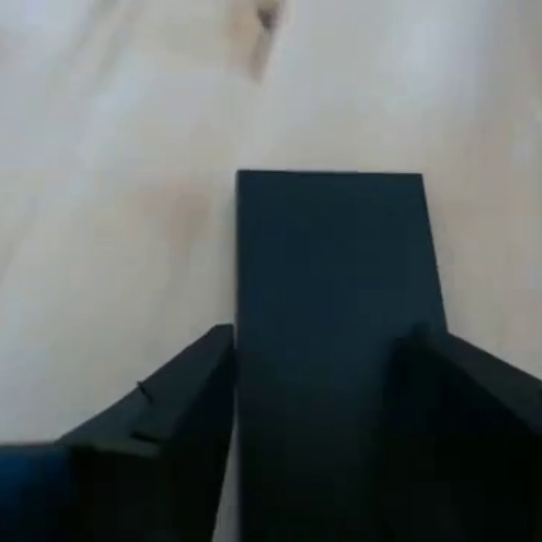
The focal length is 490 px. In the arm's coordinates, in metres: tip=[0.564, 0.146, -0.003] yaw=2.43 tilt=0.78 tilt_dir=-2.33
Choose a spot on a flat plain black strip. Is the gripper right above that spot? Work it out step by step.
Flat plain black strip: at (331, 303)
Spot straight below the gripper: (331, 352)
Error right in the image ~ -0.001 m
Error up in the image ~ 0.010 m
Image right, in the arm's axes = (cos(yaw), sin(yaw)) = (cos(2.43), sin(2.43)) = (-0.757, 0.653)
Image up, in the arm's axes = (-sin(yaw), cos(yaw)) = (-0.653, -0.757)
Move = error right * image right + error up * image up = -0.001 * (-0.757, 0.653) + 0.010 * (-0.653, -0.757) = (-0.006, -0.008) m
New position = tip + move = (0.564, 0.146) + (-0.006, -0.008) = (0.558, 0.138) m
Length of the move = sqrt((-0.006)**2 + (-0.008)**2) = 0.010 m
Lined up (within 0.02 m)? 0.010 < 0.02, so yes
